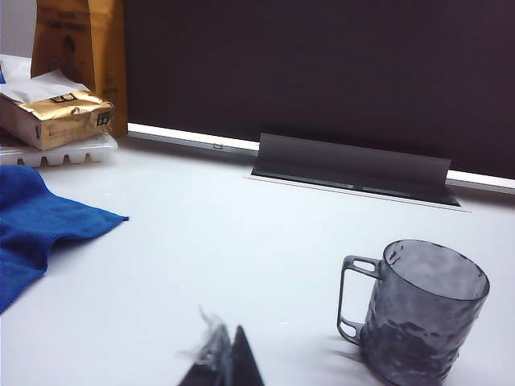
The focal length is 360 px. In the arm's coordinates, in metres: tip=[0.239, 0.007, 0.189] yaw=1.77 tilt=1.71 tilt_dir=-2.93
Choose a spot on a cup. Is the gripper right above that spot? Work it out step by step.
Cup: pixel (419, 314)
Going straight down, the gripper lands: below the picture
Gap right in the picture ≈ 0.125 m
Gap up in the picture ≈ 0.135 m
Picture right, in the arm's axes = (cos(yaw), sin(yaw)) = (cos(1.77), sin(1.77)) = (-0.198, 0.980)
Picture up, in the arm's axes = (-sin(yaw), cos(yaw)) = (-0.980, -0.198)
Move = gap right · picture right + gap up · picture up = 0.125 · (-0.198, 0.980) + 0.135 · (-0.980, -0.198) = (-0.157, 0.096) m
New position = tip + move = (0.239, 0.007) + (-0.157, 0.096) = (0.082, 0.103) m
Distance to move = √((-0.157)² + 0.096²) = 0.184 m
Lined up (within 0.02 m)? 0.184 ≥ 0.02, so no
